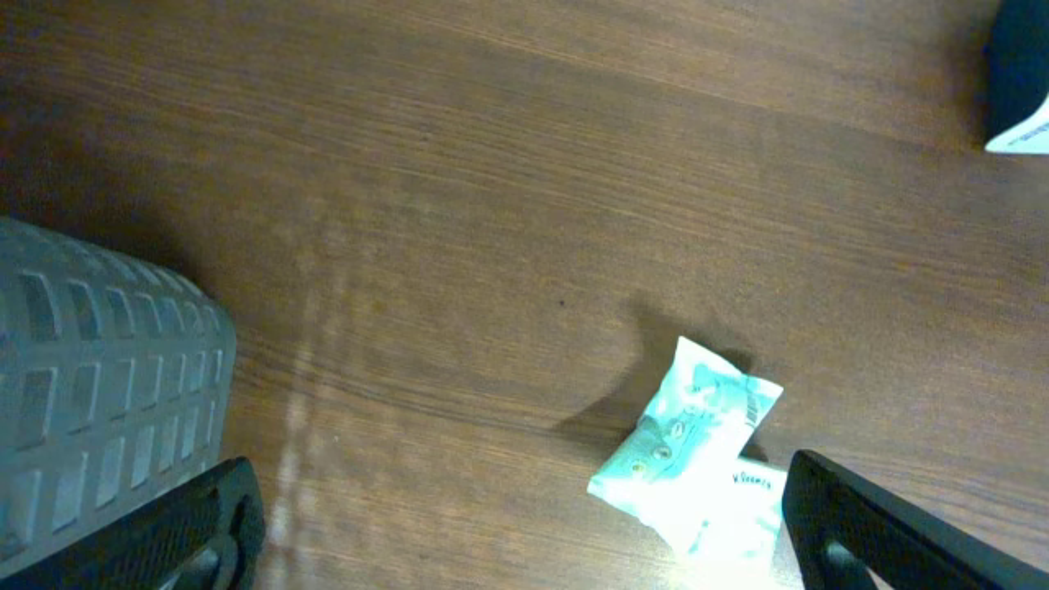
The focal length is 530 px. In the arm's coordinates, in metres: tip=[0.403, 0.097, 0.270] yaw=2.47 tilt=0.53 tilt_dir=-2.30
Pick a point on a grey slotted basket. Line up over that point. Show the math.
Grey slotted basket: at (118, 341)
Spot straight below the gripper: (510, 373)
Gap right in the image ≈ -0.168 m
Gap up in the image ≈ 0.022 m
Image right, in the arm's axes = (cos(yaw), sin(yaw)) = (cos(2.47), sin(2.47)) = (-0.783, 0.622)
Image up, in the arm's axes = (-sin(yaw), cos(yaw)) = (-0.622, -0.783)
Move = gap right × image right + gap up × image up = -0.168 × (-0.783, 0.622) + 0.022 × (-0.622, -0.783) = (0.118, -0.122) m
Target = tip + move = (0.403, 0.097) + (0.118, -0.122) = (0.521, -0.025) m
Distance to move = √(0.118² + (-0.122)²) = 0.170 m
Lined up already (within 0.02 m)? 0.170 ≥ 0.02, so no
